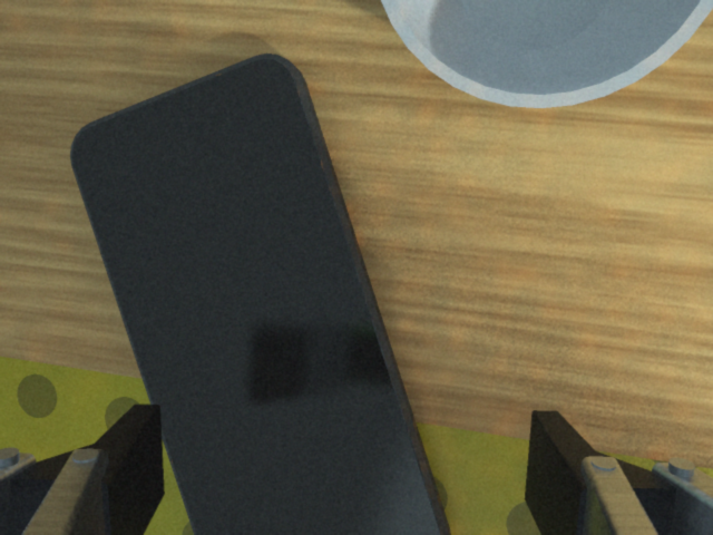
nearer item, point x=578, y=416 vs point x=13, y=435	point x=578, y=416
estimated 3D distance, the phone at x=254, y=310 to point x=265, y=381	0.021m
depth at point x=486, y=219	0.179m
